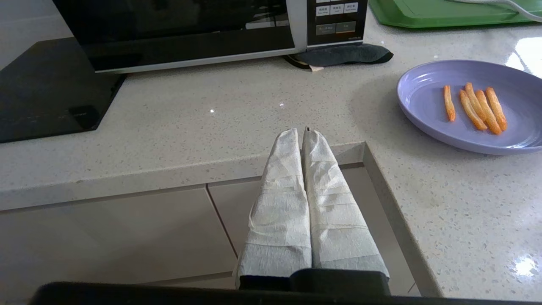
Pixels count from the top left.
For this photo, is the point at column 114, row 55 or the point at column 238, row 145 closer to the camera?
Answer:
Closer: the point at column 238, row 145
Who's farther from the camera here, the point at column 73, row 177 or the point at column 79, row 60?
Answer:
The point at column 79, row 60 is deeper.
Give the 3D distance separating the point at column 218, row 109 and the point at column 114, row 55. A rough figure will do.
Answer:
Estimated: 212 millimeters.
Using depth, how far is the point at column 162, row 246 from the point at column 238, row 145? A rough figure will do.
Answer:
216 millimeters
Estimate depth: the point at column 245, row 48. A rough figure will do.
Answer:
Roughly 464 millimeters from the viewpoint.
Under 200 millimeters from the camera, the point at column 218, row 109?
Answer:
no
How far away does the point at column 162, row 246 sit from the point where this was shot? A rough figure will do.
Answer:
Roughly 430 millimeters from the viewpoint.
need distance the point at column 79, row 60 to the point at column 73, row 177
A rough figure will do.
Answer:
358 millimeters or so.
